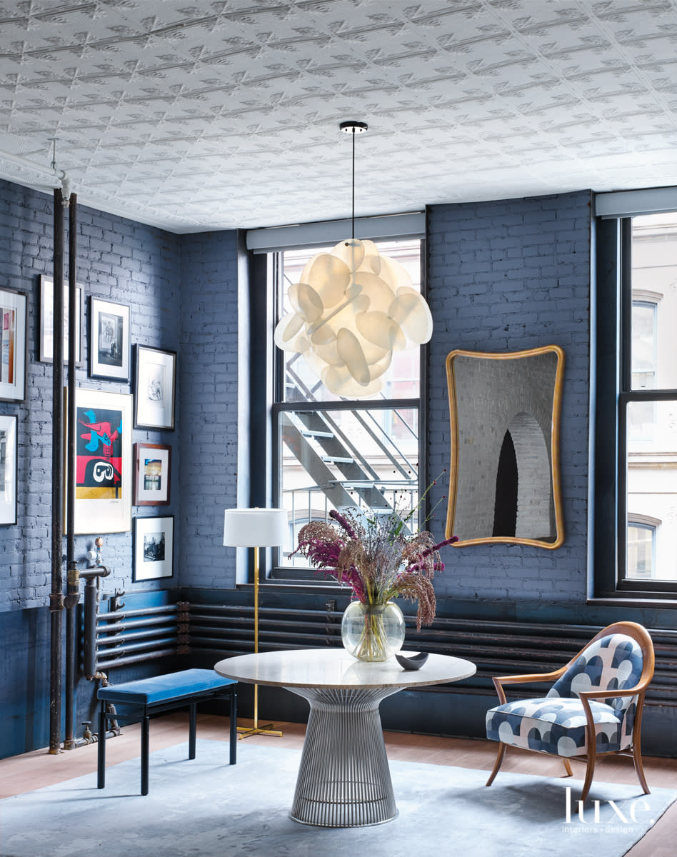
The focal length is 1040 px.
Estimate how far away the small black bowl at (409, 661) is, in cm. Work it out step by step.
Endpoints: (395, 656), (428, 654)
Physical size: about 15.7 cm
Size in pixels = sqrt((428 - 395)^2 + (656 - 654)^2) = 33 px
Distance = focal length * physical size / size in pixels = 1040 * 15.7 / 33 = 494.8 cm
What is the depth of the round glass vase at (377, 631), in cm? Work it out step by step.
Endpoints: (341, 630), (405, 630)
Physical size: about 31.2 cm
Size in pixels = 405 - 341 = 64 px
Distance = focal length * physical size / size in pixels = 1040 * 31.2 / 64 = 507.0 cm
